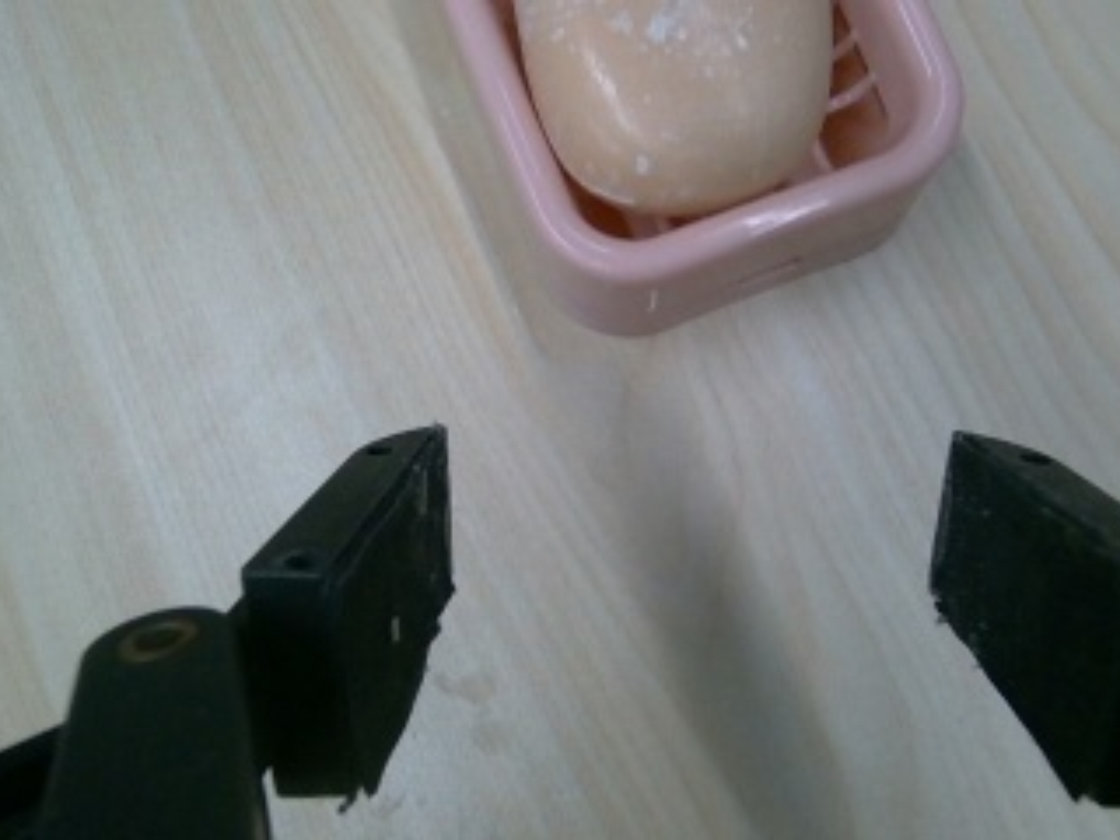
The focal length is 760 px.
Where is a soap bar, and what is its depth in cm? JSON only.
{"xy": [677, 85], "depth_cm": 12.6}
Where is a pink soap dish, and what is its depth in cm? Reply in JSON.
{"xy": [638, 271], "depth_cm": 13.1}
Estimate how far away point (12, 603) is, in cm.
15.9
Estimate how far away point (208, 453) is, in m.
0.163
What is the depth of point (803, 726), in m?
0.155
